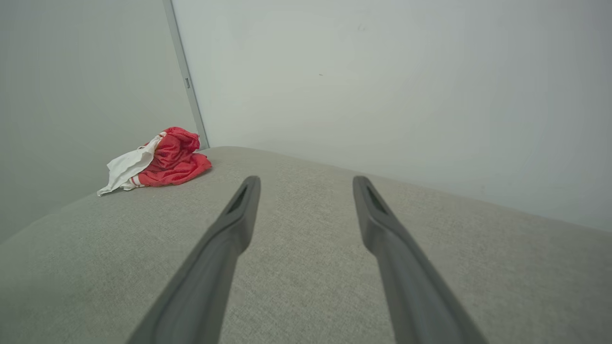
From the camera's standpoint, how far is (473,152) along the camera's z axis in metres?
0.447

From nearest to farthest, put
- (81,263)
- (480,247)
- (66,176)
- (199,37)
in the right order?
(480,247)
(81,263)
(66,176)
(199,37)

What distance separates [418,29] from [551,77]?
22.7cm

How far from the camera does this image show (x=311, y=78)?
0.603 m

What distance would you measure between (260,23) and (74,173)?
72.3cm

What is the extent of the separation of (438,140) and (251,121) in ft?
1.898

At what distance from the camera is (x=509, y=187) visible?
16.94 inches

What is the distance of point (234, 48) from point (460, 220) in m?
0.747

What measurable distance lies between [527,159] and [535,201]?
86 millimetres

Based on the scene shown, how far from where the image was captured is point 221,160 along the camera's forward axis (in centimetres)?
52.6

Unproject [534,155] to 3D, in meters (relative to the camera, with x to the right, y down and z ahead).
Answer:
(0.403, -0.025, 0.390)

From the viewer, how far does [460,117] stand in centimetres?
43.8

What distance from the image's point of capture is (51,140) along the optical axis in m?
0.628

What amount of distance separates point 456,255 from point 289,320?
0.178 metres

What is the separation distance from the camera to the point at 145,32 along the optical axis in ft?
2.478

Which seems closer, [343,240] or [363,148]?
[343,240]

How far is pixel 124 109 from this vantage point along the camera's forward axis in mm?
759

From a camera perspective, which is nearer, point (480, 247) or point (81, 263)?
point (480, 247)

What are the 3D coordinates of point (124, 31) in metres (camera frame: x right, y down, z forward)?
(-0.571, -0.438, 0.708)

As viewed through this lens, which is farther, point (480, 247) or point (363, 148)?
point (363, 148)

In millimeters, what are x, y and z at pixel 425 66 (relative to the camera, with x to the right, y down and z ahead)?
(233, -198, 442)

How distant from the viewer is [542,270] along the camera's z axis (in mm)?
210

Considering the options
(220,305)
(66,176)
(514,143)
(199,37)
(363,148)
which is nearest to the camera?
(220,305)
